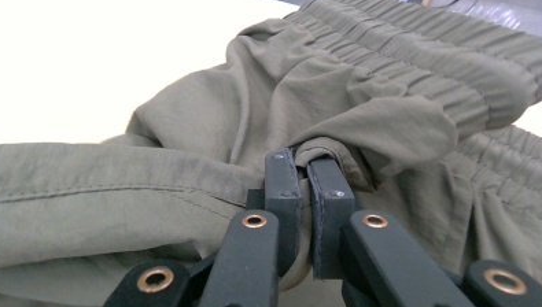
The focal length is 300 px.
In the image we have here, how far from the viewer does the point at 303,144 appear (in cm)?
12.5

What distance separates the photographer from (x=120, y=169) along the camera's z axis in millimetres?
127

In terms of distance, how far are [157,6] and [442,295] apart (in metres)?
0.344

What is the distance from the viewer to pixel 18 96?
9.93 inches

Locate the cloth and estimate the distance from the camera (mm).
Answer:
(365, 128), 123 mm

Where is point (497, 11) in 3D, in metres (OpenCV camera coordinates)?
(0.897, -0.563, 1.172)

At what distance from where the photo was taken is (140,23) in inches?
11.53

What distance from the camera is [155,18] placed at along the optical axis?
29.5 cm

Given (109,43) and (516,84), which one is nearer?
(516,84)

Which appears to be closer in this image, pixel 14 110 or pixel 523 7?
pixel 14 110

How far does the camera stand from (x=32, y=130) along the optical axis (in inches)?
9.02

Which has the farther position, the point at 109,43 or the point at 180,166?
the point at 109,43

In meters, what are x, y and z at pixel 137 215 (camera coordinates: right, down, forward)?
(-0.051, 0.024, 0.113)

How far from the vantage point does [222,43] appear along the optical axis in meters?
0.262

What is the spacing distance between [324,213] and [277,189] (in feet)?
0.048

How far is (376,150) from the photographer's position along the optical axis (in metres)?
0.119

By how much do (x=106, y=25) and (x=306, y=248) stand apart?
12.36 inches

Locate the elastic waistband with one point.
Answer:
[421,66]
